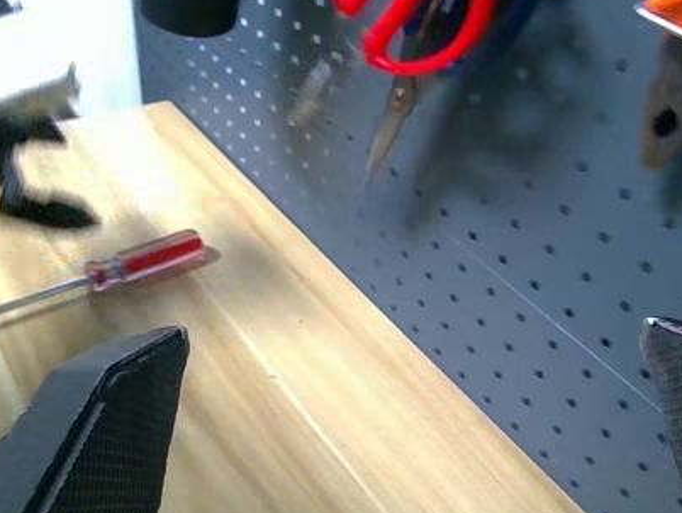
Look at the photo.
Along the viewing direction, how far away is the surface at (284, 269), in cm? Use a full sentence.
The estimated depth of the surface at (284, 269) from the camera is 49.7 cm.
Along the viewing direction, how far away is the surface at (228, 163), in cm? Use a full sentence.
The estimated depth of the surface at (228, 163) from the camera is 61.7 cm.
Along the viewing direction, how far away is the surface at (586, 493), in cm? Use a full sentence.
The estimated depth of the surface at (586, 493) from the camera is 39.9 cm.
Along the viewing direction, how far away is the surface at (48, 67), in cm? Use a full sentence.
The estimated depth of the surface at (48, 67) from the camera is 37.2 cm.
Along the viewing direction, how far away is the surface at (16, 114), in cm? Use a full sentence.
The estimated depth of the surface at (16, 114) from the camera is 37.3 cm.
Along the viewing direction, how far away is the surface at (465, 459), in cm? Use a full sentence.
The estimated depth of the surface at (465, 459) from the camera is 38.1 cm.
